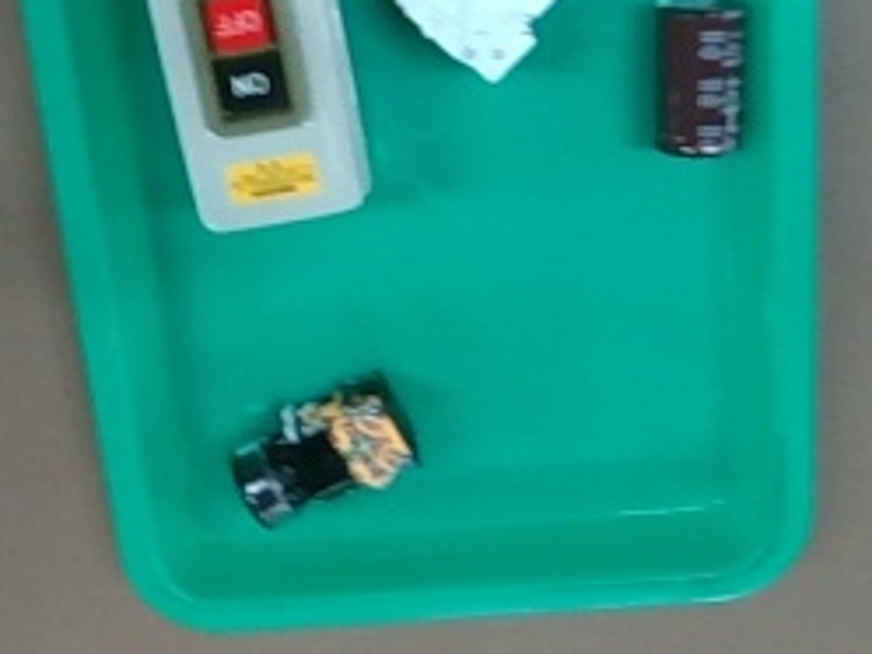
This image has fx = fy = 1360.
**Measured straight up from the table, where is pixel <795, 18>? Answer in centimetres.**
2.3

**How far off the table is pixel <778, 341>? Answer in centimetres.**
2.4

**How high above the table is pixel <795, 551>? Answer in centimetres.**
2.2

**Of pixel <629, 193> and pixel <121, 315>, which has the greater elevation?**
pixel <121, 315>

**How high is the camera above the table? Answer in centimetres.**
47.5

